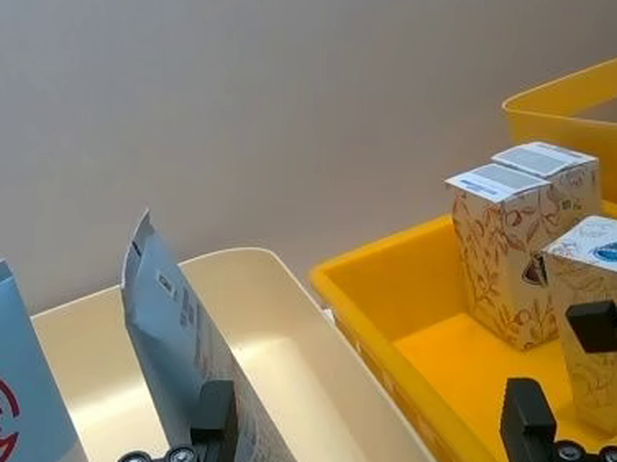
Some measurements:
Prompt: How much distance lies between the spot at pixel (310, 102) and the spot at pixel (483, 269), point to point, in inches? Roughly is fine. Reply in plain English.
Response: Taking depth into account, the spot at pixel (310, 102) and the spot at pixel (483, 269) are 7 inches apart.

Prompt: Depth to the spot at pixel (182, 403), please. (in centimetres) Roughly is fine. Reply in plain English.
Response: The depth of the spot at pixel (182, 403) is 18 centimetres.

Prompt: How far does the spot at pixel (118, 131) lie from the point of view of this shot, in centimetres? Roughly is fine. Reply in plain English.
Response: Along the camera's viewing axis, the spot at pixel (118, 131) is 44 centimetres out.

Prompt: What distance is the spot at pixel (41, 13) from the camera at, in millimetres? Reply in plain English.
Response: The z-distance from the camera to the spot at pixel (41, 13) is 414 millimetres.

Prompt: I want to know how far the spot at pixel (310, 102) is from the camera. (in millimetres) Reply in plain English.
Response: From the lens, the spot at pixel (310, 102) is about 476 millimetres away.

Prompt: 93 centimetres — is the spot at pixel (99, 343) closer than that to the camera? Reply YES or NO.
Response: YES.

